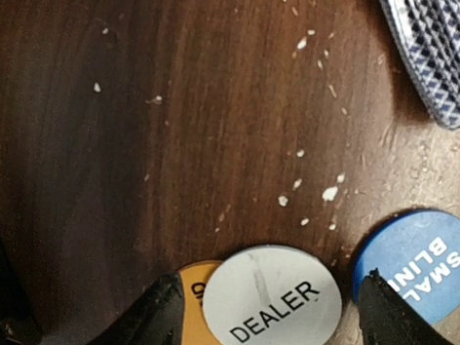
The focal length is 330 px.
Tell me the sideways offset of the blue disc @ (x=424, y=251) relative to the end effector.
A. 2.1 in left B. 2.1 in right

B.

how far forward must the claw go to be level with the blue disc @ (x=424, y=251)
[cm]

0.9 cm

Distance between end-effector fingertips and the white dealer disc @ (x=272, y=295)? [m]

0.006 m

